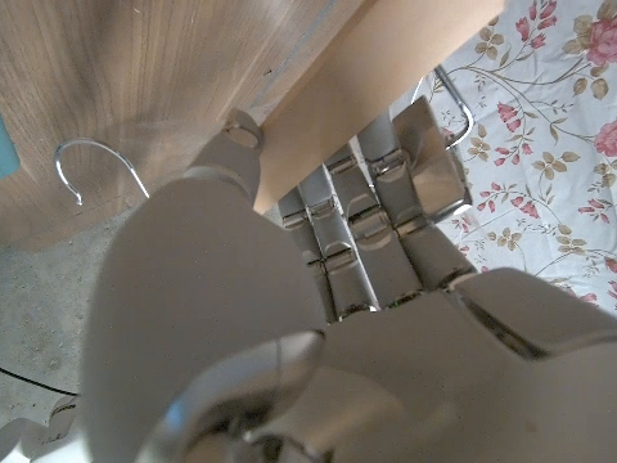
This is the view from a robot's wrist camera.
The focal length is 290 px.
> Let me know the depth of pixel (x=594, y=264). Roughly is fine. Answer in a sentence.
In camera coordinates, pixel (x=594, y=264) has a depth of 54 cm.
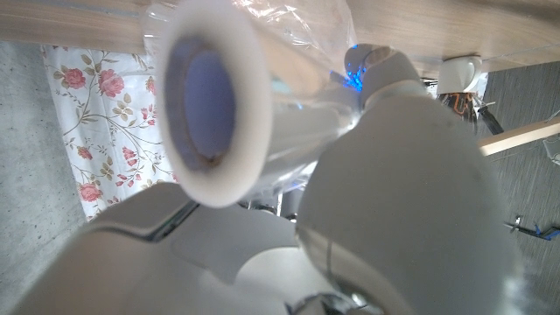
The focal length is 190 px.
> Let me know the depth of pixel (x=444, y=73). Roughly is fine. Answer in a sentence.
In camera coordinates, pixel (x=444, y=73) has a depth of 58 cm.
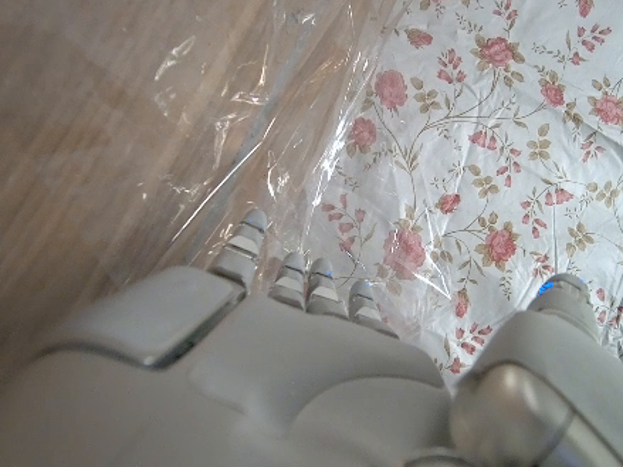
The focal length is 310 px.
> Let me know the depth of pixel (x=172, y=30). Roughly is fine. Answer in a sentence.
In camera coordinates, pixel (x=172, y=30) has a depth of 15 cm.
